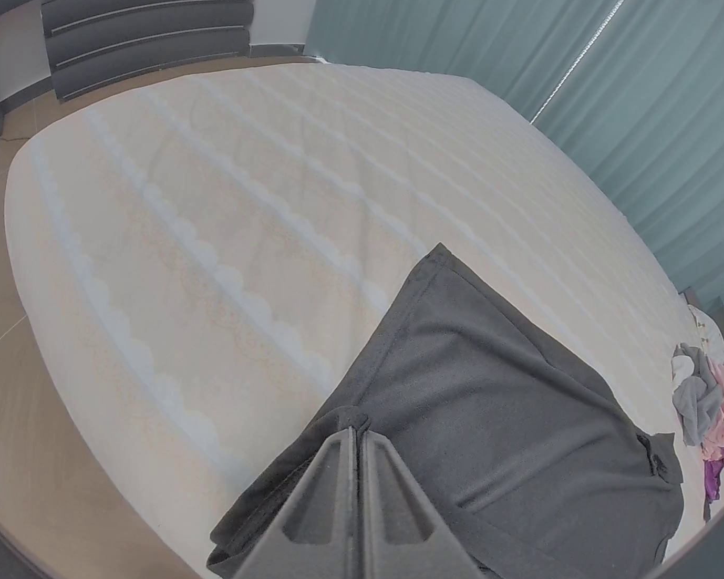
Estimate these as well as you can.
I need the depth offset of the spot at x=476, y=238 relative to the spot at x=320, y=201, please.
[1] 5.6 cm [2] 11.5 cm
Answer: 1
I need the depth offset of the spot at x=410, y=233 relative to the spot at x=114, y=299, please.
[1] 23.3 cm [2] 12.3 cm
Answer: 2
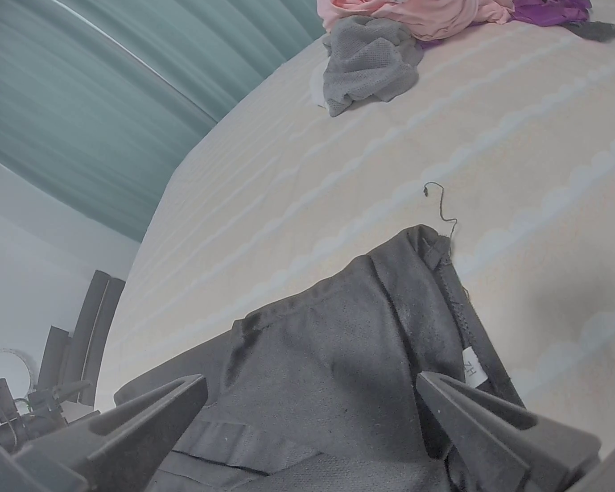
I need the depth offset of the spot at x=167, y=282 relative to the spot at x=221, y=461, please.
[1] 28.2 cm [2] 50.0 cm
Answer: 1
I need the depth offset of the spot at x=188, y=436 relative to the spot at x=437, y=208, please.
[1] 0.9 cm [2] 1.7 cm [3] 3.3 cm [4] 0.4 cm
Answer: 3
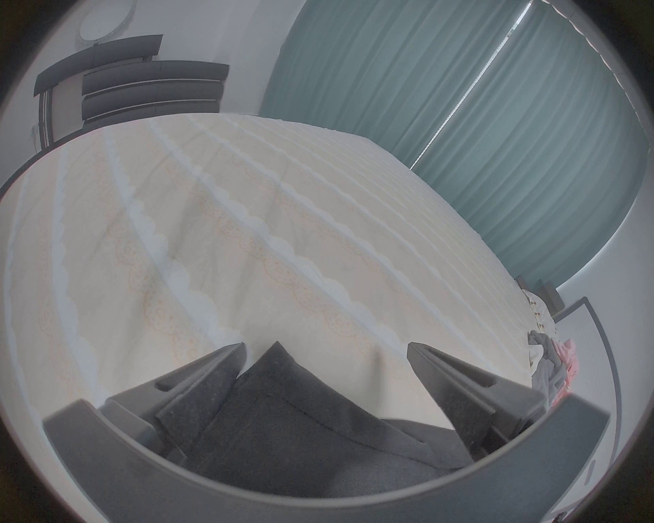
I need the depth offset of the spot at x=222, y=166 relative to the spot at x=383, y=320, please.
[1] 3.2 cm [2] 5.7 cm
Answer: 1
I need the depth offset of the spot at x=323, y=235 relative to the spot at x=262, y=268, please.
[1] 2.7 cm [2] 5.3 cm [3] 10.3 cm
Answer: 2
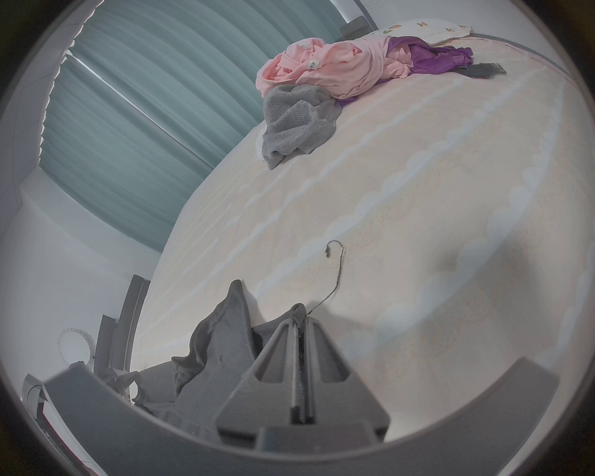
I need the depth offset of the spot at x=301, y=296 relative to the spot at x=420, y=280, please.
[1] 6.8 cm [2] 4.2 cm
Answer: 2
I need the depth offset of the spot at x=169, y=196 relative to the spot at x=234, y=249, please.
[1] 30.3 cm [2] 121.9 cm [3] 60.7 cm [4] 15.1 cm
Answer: 2
